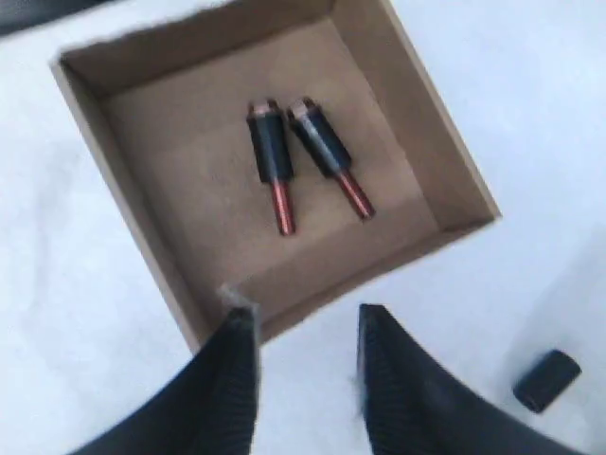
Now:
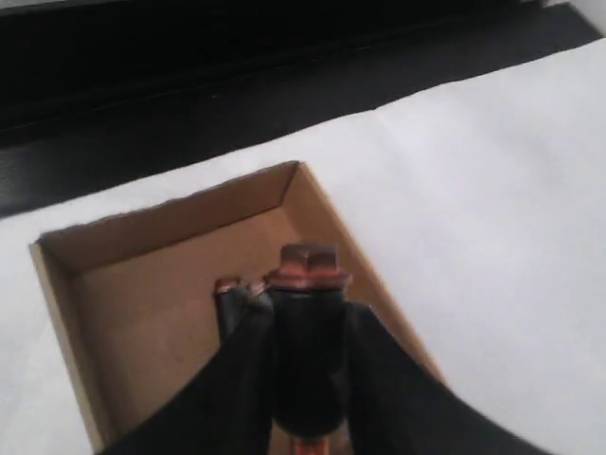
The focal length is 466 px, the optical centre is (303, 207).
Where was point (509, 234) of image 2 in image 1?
[595, 44]
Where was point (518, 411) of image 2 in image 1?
[570, 236]
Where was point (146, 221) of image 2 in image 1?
[172, 34]
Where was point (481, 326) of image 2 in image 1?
[544, 150]
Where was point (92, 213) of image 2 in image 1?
[113, 26]
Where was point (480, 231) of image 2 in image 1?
[561, 41]
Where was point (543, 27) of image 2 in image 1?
out of view
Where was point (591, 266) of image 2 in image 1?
out of view
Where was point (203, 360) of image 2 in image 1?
[246, 185]
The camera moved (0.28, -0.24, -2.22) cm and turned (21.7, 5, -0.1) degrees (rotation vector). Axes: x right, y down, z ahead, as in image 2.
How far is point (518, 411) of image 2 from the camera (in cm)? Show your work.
Match in image 1: (570, 236)
Lens distortion: small
Corrected for the turn = (570, 236) rotated by (-21.7, -5, 0.1) degrees = (541, 421)
Disparity in x = 541 - 518 = 23 px
Pixels from centre = 541 - 303 = 238 px
Depth = (focal length × move right - pixels from centre × move ahead) / disparity = (466 × 0.28 - 238 × (-2.22)) / 23 = (130.48 - (-528.36)) / 23 = 658.84 / 23 = 28.6 cm
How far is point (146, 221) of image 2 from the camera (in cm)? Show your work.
Match in image 1: (172, 34)
Lens distortion: small
Corrected for the turn = (172, 34) rotated by (-21.7, -5, 0.1) degrees = (137, 216)
Disparity in x = 137 - 146 = -9 px, too small to triangulate
Estimated depth ≈ 25.6 cm
